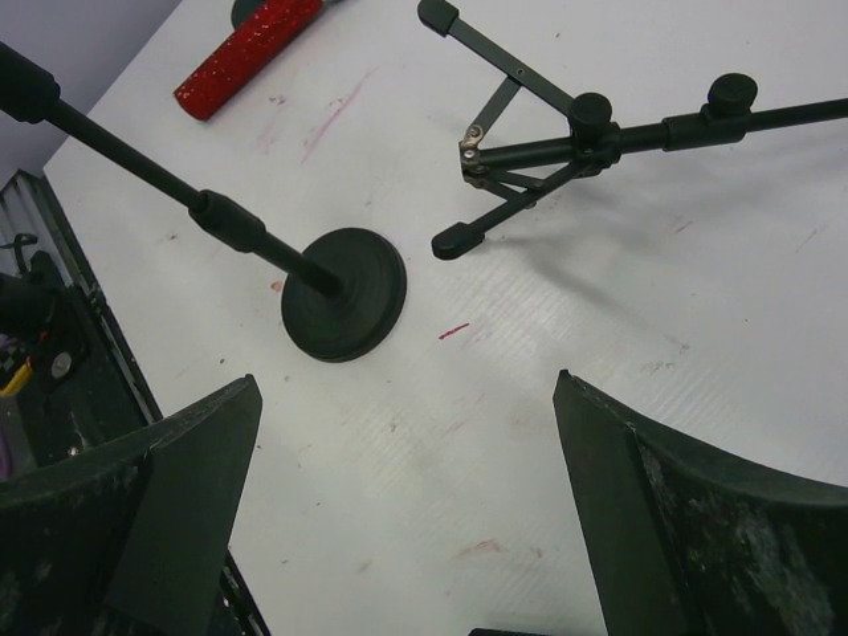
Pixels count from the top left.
Operator: How far to the left or right of where the gripper is pointing is the small tripod stand at pixel (596, 145) (inches)?
Robot: Right 3.8 inches
Operator: Ignoring left-right and up-down, how far ahead of the fingers along the gripper's pointing direction is the small tripod stand at pixel (596, 145) (inches)?
Robot: Approx. 6.5 inches
